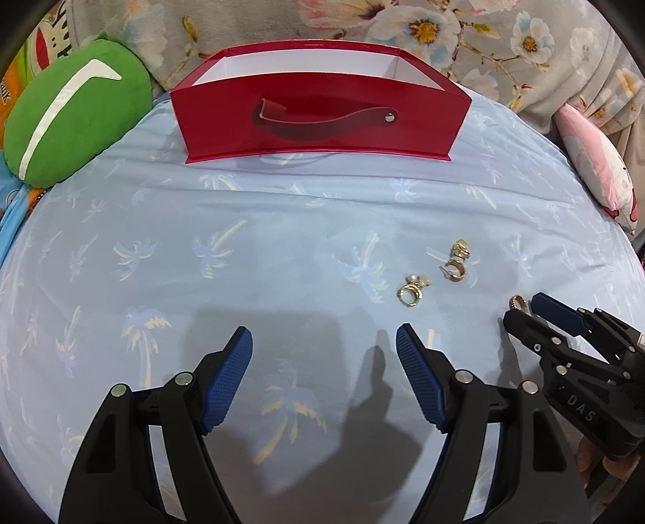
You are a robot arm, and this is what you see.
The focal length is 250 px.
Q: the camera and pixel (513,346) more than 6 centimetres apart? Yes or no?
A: Yes
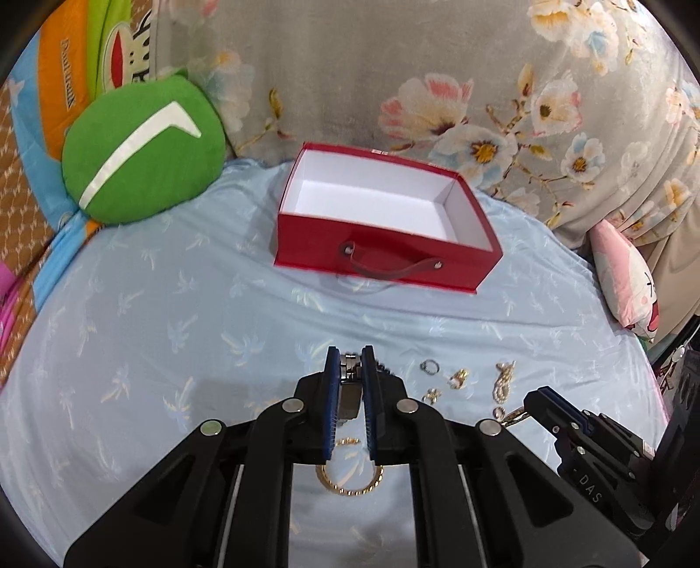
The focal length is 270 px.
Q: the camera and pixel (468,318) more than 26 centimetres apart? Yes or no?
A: Yes
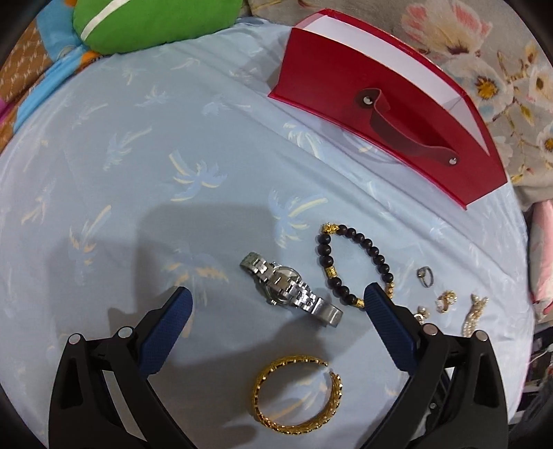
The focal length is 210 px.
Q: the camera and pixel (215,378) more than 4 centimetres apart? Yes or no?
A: Yes
